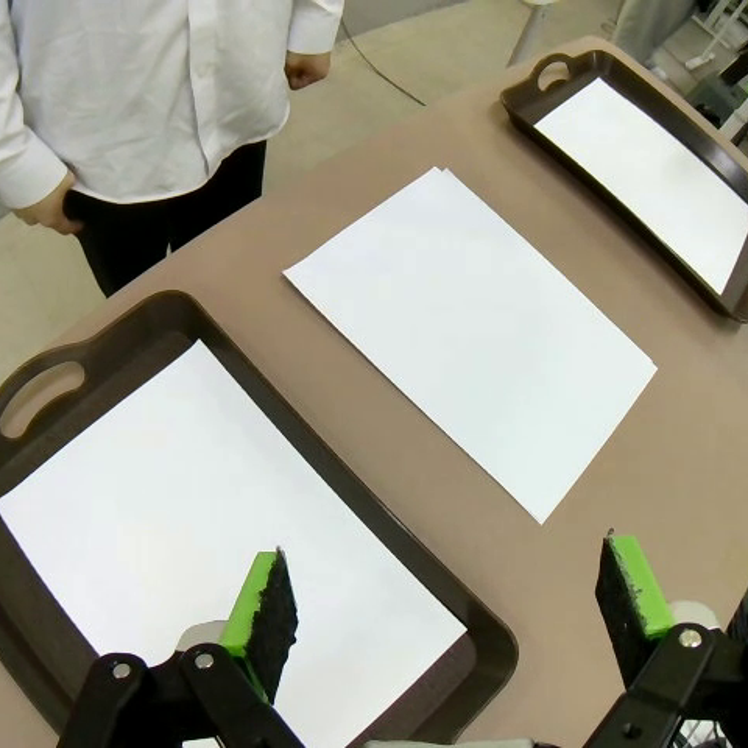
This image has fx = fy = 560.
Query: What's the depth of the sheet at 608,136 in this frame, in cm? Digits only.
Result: 65.1
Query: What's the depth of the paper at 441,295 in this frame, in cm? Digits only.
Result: 49.7
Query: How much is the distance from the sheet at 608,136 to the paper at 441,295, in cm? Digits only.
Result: 36.2
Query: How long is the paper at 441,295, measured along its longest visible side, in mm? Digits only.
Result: 300
